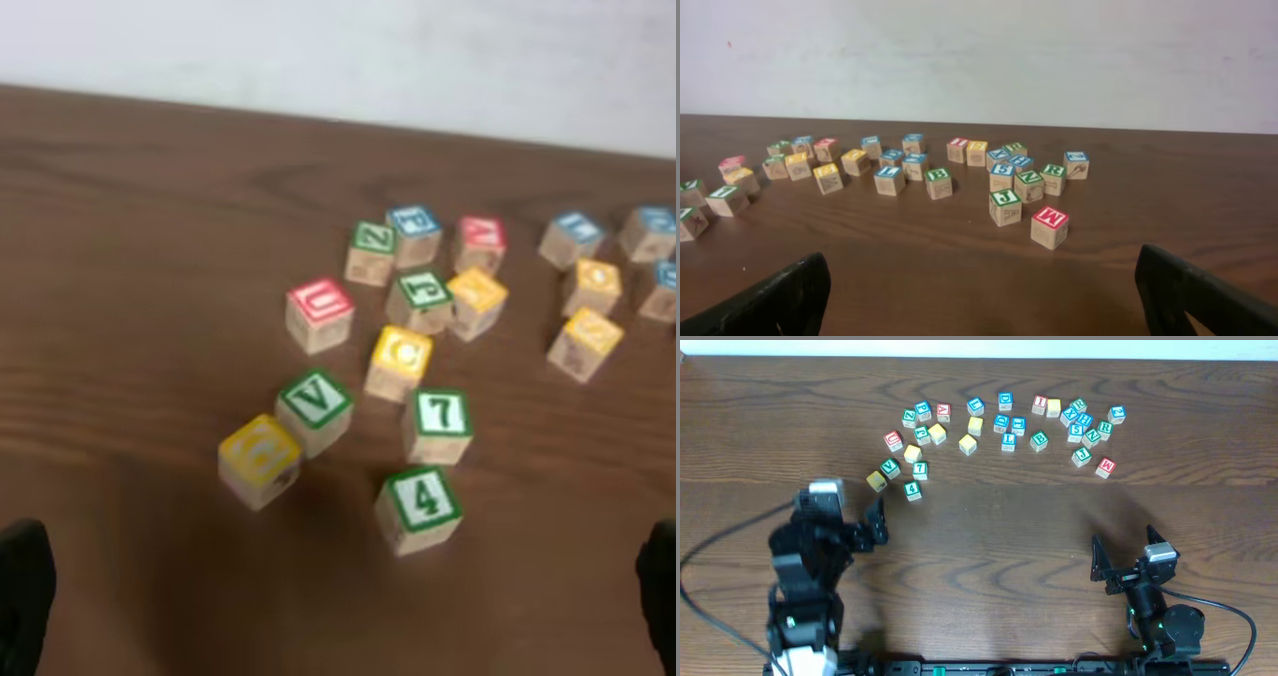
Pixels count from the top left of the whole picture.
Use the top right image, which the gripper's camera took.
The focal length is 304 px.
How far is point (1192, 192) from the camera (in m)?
0.401
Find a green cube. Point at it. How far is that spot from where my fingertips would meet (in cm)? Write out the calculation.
Where the fingertips would meet: pixel (975, 277), depth ≈ 9.5 cm
Green cube: pixel (1004, 205), depth ≈ 34.6 cm
Ahead = object depth − fingertip depth = 34.6 − 9.5 = 25.1 cm
Right of the fingertips ≈ 3.3 cm
Down from the fingertips ≈ 1.0 cm
Distance = √(ahead² + right² + down²) = √(25.1² + 3.3² + 1.0²) = 25.3 cm
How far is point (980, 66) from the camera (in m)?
0.577
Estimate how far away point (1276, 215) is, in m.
0.353
